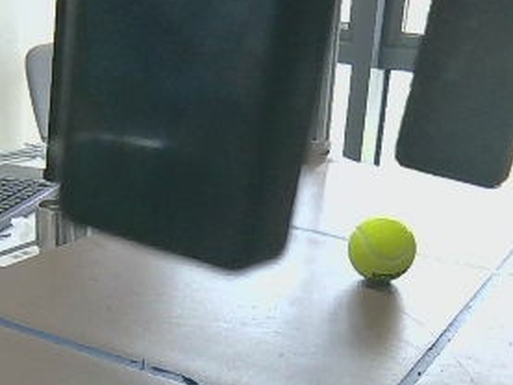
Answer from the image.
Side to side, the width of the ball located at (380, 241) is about 0.06 metres.
